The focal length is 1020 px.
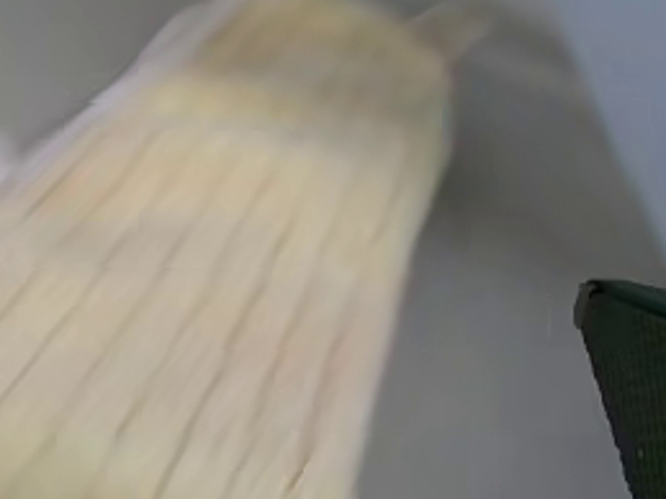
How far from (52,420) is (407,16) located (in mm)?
339

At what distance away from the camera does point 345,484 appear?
0.229 meters

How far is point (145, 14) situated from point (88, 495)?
23.0 cm

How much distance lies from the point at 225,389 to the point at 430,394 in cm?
6.3

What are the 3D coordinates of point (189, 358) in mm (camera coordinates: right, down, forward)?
(-33, 25, 230)

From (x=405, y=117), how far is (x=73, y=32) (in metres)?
0.128

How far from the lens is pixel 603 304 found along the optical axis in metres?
0.107

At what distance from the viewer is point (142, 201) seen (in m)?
0.267

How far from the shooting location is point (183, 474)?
20.3 cm

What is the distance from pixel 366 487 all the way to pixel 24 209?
4.17 inches

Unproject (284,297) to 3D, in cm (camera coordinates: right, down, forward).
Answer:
(-1.3, 1.2, 26.9)

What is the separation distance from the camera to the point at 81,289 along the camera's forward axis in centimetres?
23.0

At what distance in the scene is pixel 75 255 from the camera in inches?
9.41

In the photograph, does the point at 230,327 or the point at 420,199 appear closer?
the point at 230,327

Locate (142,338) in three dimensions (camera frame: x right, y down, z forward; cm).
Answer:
(-4.3, 2.0, 22.7)

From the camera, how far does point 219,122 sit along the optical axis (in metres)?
0.318

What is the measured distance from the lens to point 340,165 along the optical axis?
13.27 inches

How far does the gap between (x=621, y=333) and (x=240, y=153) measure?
0.217 m

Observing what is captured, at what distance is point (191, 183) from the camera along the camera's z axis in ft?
0.935
